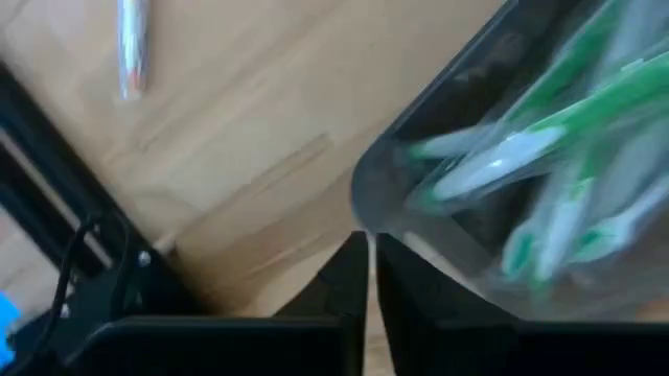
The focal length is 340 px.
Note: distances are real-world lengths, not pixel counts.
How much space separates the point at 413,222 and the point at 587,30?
0.436 ft

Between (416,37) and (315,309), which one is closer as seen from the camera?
(315,309)

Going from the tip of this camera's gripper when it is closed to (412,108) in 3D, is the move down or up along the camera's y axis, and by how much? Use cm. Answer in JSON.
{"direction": "up", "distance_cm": 6.7}

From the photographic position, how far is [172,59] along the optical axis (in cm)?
21.6

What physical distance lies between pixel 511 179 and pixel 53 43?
0.305 metres

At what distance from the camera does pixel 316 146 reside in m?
0.216

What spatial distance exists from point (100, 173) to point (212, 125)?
0.107 m

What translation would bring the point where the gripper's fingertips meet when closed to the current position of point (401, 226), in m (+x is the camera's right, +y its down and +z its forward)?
(0.031, 0.003, 0.108)

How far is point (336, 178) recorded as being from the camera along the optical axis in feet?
0.723

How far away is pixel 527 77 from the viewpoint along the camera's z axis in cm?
17.7

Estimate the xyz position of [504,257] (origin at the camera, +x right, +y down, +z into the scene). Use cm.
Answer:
(10.2, 4.0, 20.5)

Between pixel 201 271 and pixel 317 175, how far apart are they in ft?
0.420

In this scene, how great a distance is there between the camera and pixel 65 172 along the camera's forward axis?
247mm

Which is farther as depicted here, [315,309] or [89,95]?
[89,95]

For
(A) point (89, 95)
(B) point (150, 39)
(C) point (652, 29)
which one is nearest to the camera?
(C) point (652, 29)

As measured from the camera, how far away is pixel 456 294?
0.065 m

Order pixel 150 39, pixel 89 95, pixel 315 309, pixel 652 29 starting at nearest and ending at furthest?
pixel 315 309 → pixel 652 29 → pixel 150 39 → pixel 89 95

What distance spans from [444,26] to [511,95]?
5.2 cm

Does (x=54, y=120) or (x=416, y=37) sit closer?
(x=416, y=37)

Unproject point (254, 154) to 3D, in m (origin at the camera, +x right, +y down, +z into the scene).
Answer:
(-0.055, -0.025, 0.226)

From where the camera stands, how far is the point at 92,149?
25.1cm

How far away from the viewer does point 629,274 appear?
0.665 ft

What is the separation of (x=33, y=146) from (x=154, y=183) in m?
0.087

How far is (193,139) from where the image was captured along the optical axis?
0.231 meters

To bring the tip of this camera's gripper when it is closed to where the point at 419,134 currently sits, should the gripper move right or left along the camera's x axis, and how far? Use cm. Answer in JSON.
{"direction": "right", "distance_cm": 3.8}

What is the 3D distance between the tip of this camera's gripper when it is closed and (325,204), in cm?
12.0

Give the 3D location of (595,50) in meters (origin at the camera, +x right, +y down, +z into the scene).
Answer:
(0.122, -0.067, 0.158)
